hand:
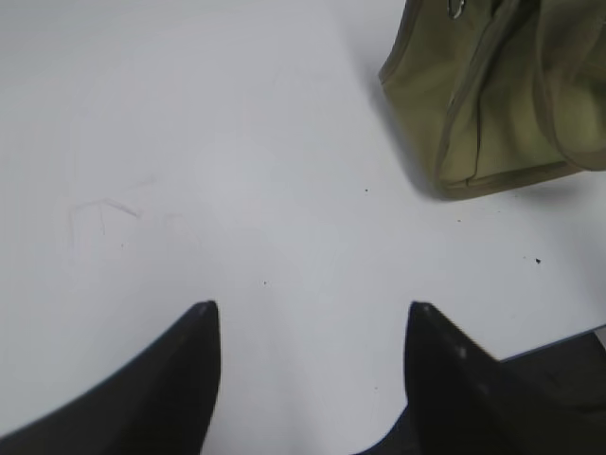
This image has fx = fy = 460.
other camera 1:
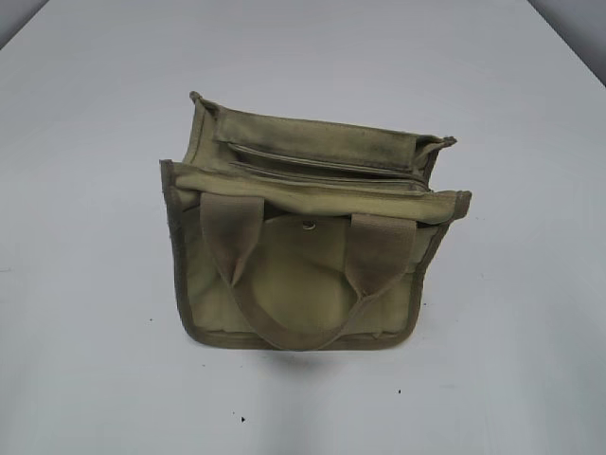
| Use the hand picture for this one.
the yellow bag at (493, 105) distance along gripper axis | 24.2 cm. |
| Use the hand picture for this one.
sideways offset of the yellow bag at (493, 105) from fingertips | Right by 13.2 cm. |
